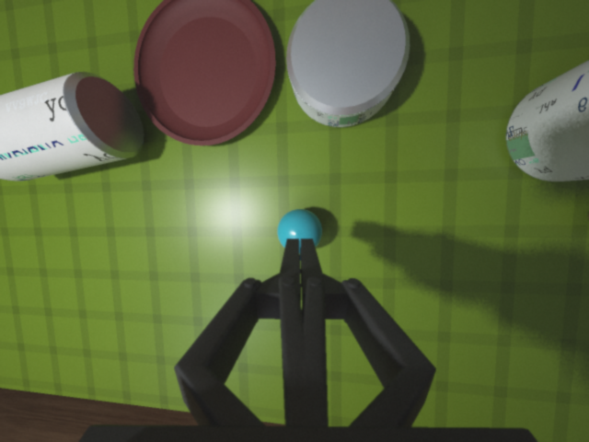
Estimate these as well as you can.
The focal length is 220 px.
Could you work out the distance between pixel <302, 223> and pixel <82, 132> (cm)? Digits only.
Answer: 17.3
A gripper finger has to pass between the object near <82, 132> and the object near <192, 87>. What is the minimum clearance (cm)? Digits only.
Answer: 0.8
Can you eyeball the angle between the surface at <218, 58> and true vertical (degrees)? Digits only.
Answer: 90
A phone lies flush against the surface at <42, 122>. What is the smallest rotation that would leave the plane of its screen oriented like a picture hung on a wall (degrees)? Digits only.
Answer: 73
